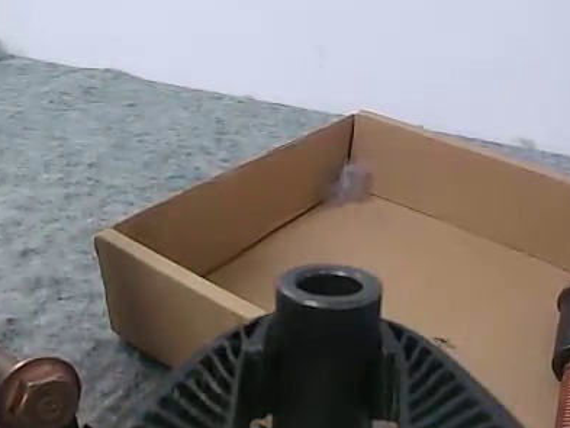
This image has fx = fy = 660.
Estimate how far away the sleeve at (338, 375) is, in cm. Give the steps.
Real size: about 1.9 cm
Edge pixels: (273, 373), (379, 377)
Size in the image = sqrt((379 - 273)^2 + (377 - 373)^2) = 106 px
Distance = focal length * real size / size in the image = 660 * 1.9 / 106 = 11.8 cm
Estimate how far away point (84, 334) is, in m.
0.232
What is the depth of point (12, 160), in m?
0.344
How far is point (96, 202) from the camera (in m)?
0.309
